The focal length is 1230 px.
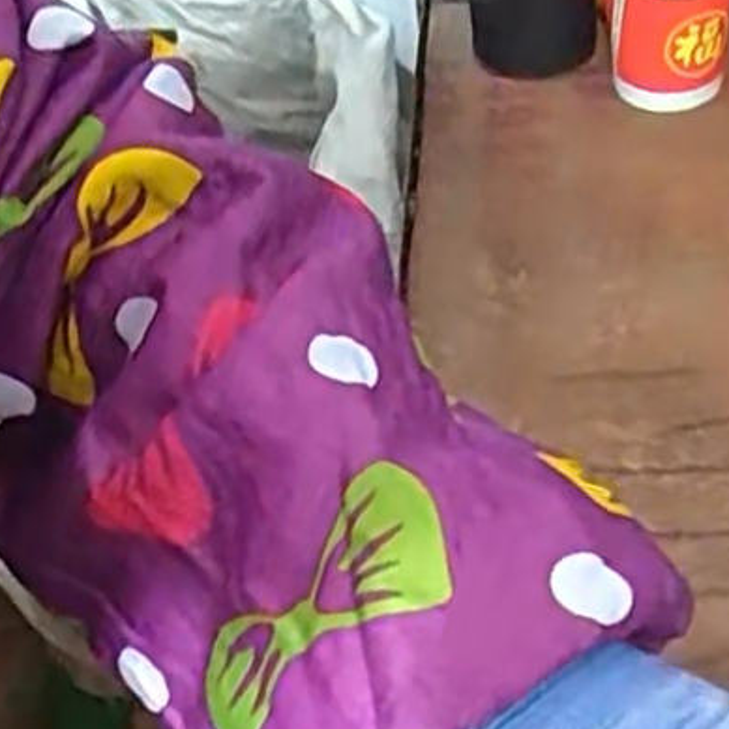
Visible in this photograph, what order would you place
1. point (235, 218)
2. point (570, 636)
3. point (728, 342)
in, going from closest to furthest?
point (570, 636) → point (235, 218) → point (728, 342)

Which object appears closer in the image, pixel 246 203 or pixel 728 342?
pixel 246 203

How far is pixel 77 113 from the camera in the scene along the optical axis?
316mm

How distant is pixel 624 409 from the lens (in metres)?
0.454

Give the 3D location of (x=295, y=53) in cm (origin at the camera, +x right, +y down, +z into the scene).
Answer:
(-3.7, -16.8, 66.2)

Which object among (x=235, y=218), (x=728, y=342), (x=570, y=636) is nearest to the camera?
(x=570, y=636)

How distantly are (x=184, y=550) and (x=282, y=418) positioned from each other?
0.136 ft

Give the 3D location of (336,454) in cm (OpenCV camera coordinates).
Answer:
(-0.5, 1.8, 24.5)

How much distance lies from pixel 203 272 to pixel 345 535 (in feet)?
0.257

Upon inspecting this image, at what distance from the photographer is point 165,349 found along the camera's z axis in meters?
0.285

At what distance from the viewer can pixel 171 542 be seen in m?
0.275

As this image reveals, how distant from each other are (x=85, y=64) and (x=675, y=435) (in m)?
0.242

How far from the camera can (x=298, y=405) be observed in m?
0.253

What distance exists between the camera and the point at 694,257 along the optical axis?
496 mm

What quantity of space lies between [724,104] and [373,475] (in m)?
0.417

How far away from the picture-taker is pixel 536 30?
59.1 cm

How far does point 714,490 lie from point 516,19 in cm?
27.9

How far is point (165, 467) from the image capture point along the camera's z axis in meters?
0.273

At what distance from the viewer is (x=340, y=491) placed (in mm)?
243

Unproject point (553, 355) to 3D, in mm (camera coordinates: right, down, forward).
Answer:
(73, -4, 473)

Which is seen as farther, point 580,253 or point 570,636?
point 580,253

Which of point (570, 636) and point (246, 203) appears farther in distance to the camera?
point (246, 203)
